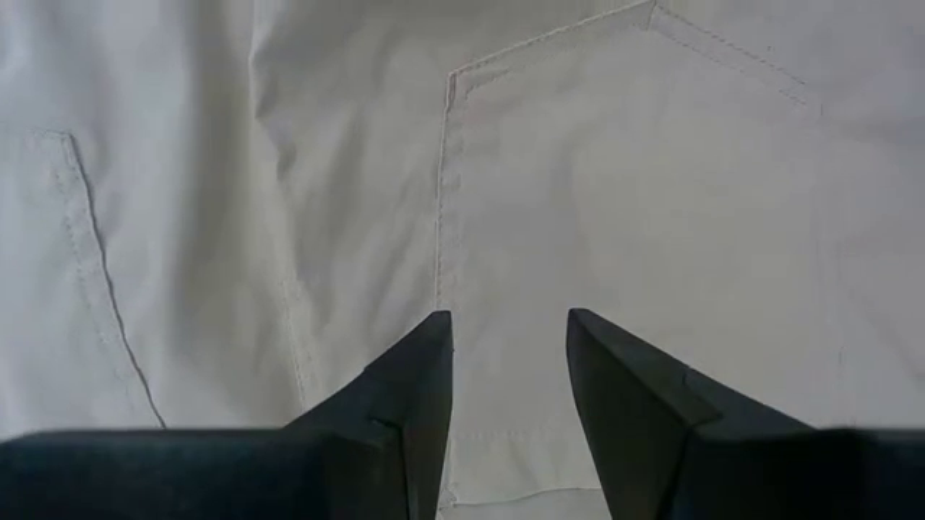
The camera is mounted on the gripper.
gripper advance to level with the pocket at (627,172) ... 0.082 metres
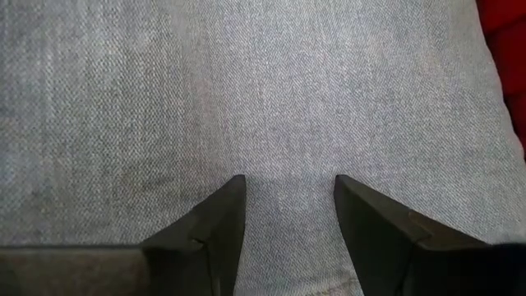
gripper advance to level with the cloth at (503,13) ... 0.054 metres
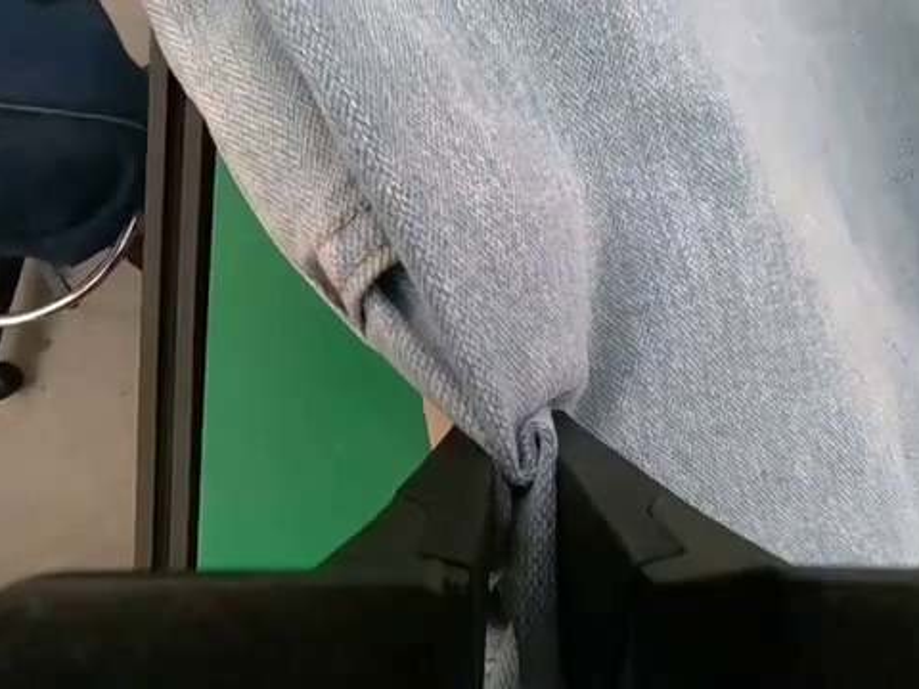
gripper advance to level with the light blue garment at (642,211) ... 0.033 metres
